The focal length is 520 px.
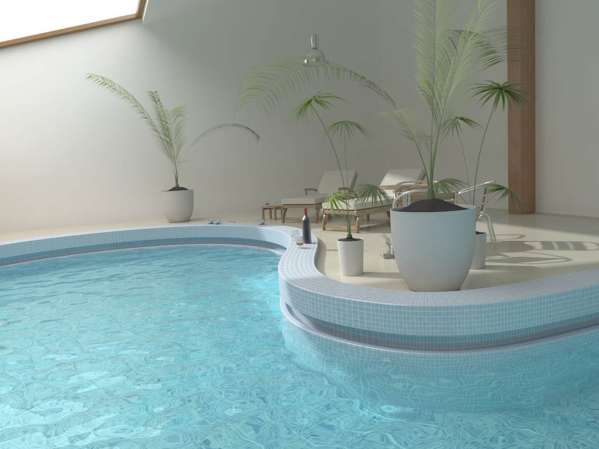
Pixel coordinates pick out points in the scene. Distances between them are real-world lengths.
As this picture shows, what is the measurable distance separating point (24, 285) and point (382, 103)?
944cm

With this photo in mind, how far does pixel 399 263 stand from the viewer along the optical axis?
407cm

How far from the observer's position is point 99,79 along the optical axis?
1075 centimetres

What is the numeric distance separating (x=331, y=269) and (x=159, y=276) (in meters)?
2.50

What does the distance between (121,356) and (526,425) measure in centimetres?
267

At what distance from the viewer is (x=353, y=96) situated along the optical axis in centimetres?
1279

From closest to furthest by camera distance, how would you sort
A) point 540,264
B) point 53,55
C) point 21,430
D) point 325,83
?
point 21,430 < point 540,264 < point 53,55 < point 325,83

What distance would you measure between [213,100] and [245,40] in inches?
61.3

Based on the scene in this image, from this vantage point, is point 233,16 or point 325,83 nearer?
point 233,16

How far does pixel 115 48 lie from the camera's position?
1081 centimetres

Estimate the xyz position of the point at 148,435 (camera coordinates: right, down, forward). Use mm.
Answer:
(-752, 1056, 2592)

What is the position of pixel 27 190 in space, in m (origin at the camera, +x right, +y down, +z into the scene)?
(-5.49, -0.69, 10.48)

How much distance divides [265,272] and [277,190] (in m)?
6.09

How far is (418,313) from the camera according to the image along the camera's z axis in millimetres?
3428

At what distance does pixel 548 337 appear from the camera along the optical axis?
3.65 meters

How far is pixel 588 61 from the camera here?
7.53m

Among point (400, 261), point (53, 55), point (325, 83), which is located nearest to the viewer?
point (400, 261)

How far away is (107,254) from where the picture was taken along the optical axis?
28.1ft

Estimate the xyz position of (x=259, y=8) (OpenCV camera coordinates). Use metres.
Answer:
(-0.91, -4.91, 11.78)

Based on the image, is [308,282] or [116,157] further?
[116,157]

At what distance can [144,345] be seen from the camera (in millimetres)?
3952

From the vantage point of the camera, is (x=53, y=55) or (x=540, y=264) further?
(x=53, y=55)

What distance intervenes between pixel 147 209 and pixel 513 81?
767 centimetres
